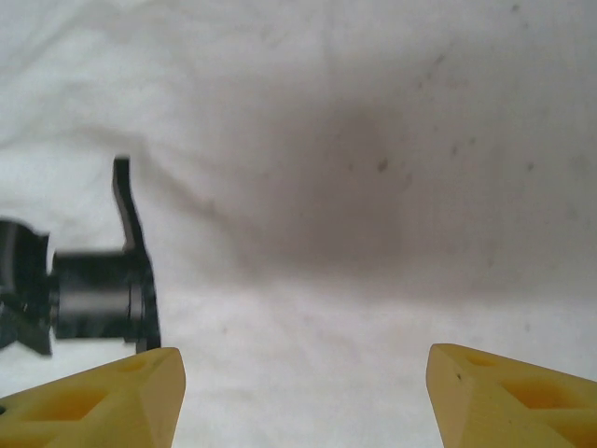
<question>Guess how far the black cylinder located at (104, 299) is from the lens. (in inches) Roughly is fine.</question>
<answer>I'd say 6 inches.</answer>
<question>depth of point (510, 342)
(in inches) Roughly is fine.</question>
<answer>That's 6 inches.</answer>
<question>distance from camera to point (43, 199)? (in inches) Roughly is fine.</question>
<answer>Depth: 6 inches.</answer>
